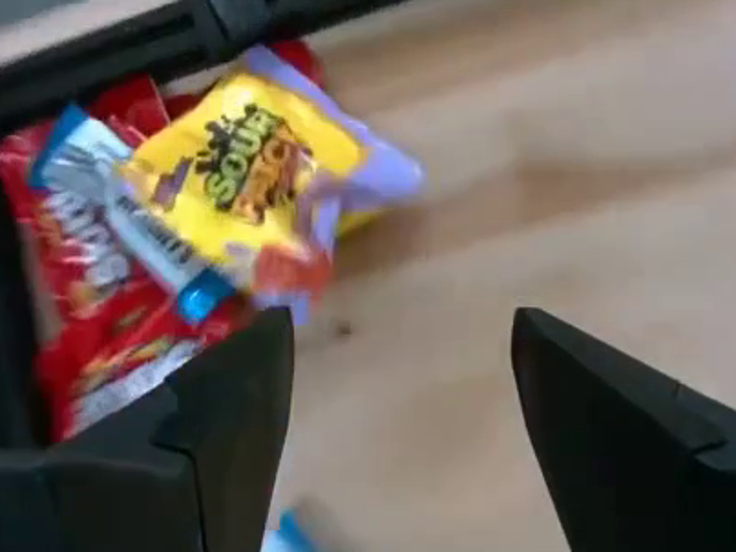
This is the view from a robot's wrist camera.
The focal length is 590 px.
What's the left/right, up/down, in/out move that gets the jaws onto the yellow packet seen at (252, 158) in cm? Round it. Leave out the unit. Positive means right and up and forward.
[-5, 1, 10]
